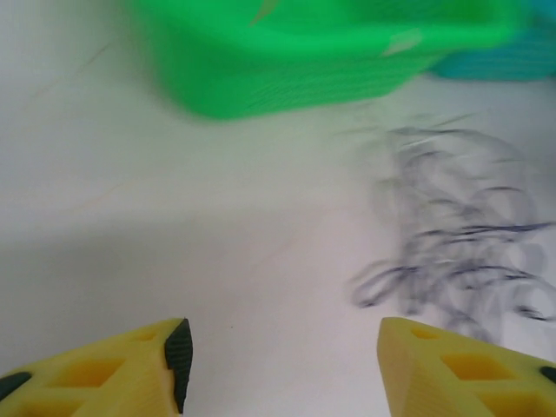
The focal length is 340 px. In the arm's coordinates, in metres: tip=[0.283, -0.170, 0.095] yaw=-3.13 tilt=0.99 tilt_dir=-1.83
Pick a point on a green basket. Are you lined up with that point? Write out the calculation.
Green basket: pixel (317, 51)
Where the gripper would land, going straight down: (217, 358)
Error right in the picture ≈ 0.010 m
Error up in the picture ≈ 0.107 m
Picture right, in the arm's axes = (cos(yaw), sin(yaw)) = (cos(-3.13), sin(-3.13)) = (-1.000, -0.012)
Picture up, in the arm's axes = (-sin(yaw), cos(yaw)) = (0.012, -1.000)
Move = error right × picture right + error up × picture up = 0.010 × (-1.000, -0.012) + 0.107 × (0.012, -1.000) = (-0.009, -0.107) m
Target = tip + move = (0.283, -0.170) + (-0.009, -0.107) = (0.274, -0.277) m
Distance to move = √((-0.009)² + (-0.107)²) = 0.107 m
Lined up (within 0.02 m)? 0.107 ≥ 0.02, so no
